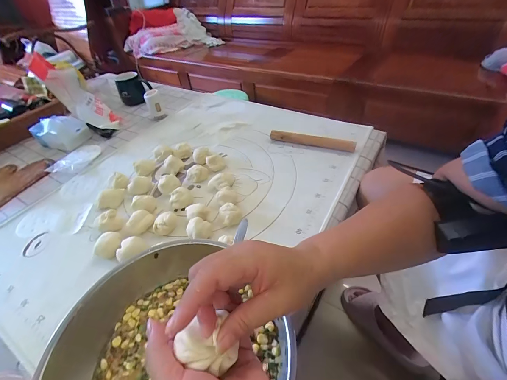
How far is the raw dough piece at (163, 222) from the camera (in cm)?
47.7
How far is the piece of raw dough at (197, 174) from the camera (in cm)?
57.9
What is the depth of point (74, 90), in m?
0.672
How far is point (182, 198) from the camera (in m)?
0.507
